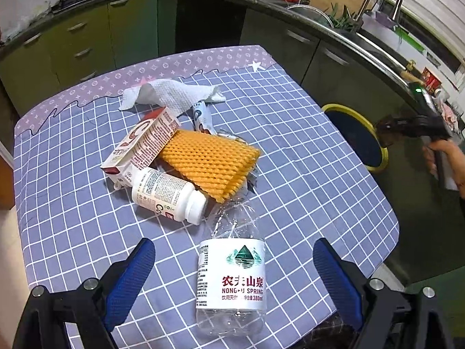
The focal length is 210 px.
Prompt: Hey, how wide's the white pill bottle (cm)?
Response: 4.5 centimeters

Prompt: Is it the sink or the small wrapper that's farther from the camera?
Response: the sink

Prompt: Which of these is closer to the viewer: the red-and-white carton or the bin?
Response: the red-and-white carton

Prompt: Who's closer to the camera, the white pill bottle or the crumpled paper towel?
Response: the white pill bottle

